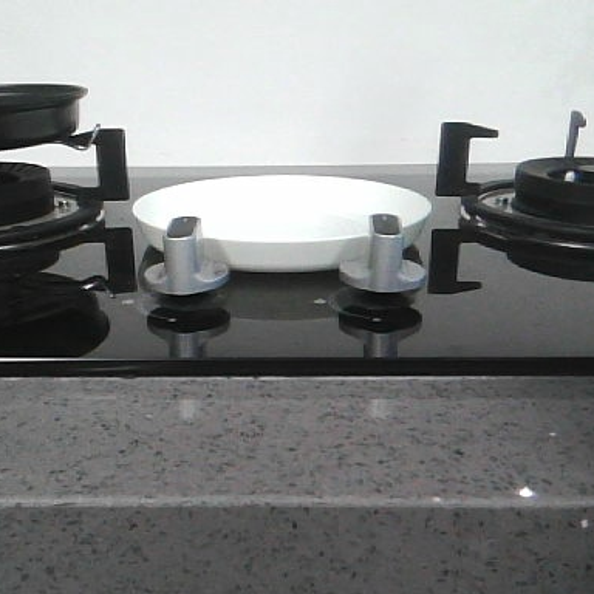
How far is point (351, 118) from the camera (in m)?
0.765
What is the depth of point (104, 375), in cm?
31.2
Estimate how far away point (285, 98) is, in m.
0.761
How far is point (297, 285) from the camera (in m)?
0.407
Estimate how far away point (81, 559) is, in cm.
24.1
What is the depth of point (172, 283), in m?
0.351
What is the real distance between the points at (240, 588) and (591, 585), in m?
0.111
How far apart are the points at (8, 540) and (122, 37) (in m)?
0.637
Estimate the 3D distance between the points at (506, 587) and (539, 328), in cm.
65.6
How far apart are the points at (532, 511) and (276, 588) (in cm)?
8.4
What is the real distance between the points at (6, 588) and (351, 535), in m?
0.113
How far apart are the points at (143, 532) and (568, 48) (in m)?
0.707
